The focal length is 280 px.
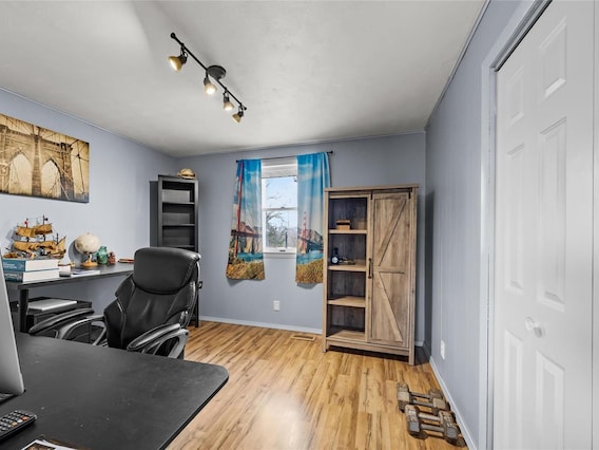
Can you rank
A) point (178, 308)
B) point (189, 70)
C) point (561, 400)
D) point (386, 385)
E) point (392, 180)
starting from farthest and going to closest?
point (392, 180) > point (386, 385) > point (189, 70) > point (178, 308) > point (561, 400)

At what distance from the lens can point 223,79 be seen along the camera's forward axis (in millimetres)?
2179

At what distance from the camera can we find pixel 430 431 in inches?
72.3

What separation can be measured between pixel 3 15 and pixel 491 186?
283cm

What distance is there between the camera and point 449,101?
2226 millimetres

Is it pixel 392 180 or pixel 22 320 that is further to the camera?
pixel 392 180

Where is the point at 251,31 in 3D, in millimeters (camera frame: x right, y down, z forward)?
(-292, -1166, 1644)

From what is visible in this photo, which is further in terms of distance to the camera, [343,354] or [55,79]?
[343,354]

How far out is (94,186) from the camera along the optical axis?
302cm

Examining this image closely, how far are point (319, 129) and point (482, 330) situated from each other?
8.21ft

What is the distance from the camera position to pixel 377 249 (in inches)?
116

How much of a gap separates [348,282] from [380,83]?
7.21ft

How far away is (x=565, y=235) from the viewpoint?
36.3 inches

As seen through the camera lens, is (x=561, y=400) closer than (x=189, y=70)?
Yes

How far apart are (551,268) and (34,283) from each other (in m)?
2.98

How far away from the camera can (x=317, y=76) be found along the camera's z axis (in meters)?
2.14

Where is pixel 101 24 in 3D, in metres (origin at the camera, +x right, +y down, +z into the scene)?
(-1.17, -1.18, 1.57)

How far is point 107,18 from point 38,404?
6.20ft

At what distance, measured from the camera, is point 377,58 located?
1936 mm

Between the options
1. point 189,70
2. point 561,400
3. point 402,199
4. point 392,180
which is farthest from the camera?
point 392,180

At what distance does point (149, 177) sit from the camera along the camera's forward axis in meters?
3.79

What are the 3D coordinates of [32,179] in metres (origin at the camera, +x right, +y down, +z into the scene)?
(-2.46, -0.42, 2.42)

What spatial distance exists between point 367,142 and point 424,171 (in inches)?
30.2
